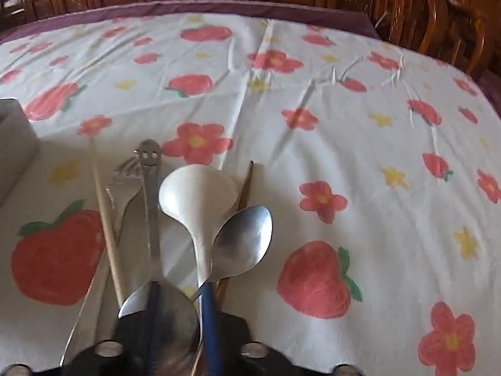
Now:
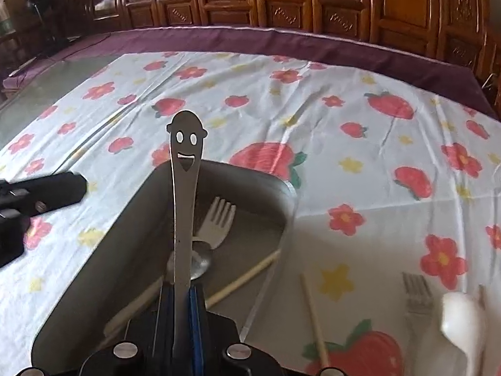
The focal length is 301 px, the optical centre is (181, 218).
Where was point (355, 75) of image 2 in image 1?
[183, 18]
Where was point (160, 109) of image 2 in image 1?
[2, 81]
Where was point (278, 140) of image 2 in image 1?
[71, 81]
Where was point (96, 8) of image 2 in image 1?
[6, 5]
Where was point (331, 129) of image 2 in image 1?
[125, 62]
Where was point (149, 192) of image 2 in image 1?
out of view
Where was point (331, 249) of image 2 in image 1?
[70, 150]
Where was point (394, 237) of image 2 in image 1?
[139, 130]
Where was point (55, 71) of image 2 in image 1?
out of view
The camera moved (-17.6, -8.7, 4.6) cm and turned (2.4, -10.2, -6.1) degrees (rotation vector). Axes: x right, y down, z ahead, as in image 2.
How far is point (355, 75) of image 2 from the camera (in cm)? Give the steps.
Match in image 1: (183, 18)
Lens distortion: too large to triangulate
Estimated depth ≈ 40.9 cm
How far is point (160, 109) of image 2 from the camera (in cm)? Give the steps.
Match in image 1: (2, 81)
Lens distortion: too large to triangulate
Estimated depth ≈ 42.9 cm
